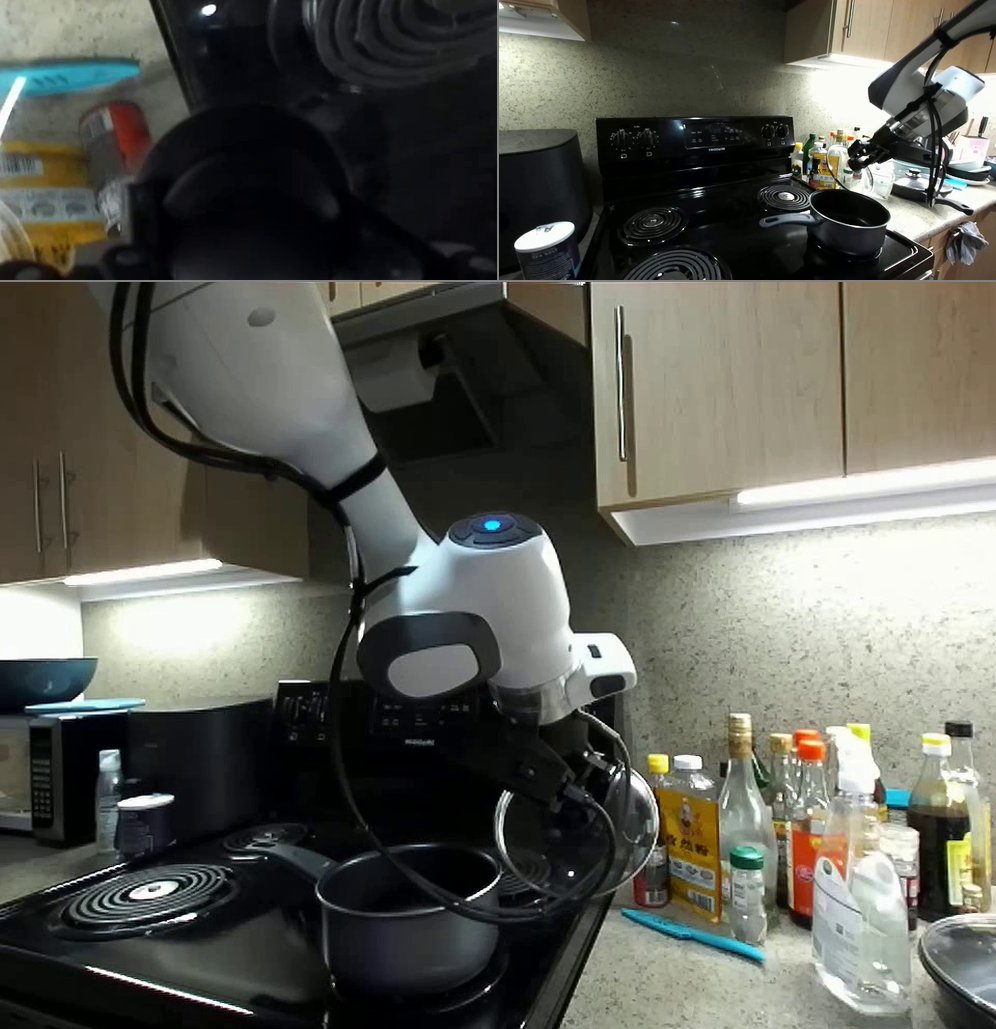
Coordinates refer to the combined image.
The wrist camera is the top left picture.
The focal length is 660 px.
The range from the camera to point (237, 186) is 5.8 inches.
The distance from the camera to point (97, 227) is 17.8 inches.
Looking through the camera, point (8, 74) is about 15.1 inches away.
From the viewpoint of this photo, point (243, 41) is 14.6 inches away.
Comparing how far point (84, 151) and point (199, 49) are from the camera, the nearer is point (199, 49).
Point (273, 75) has a depth from the camera of 16.0 inches.
In the real scene, point (199, 49) and point (237, 186) are separated by 8.7 inches, point to point.
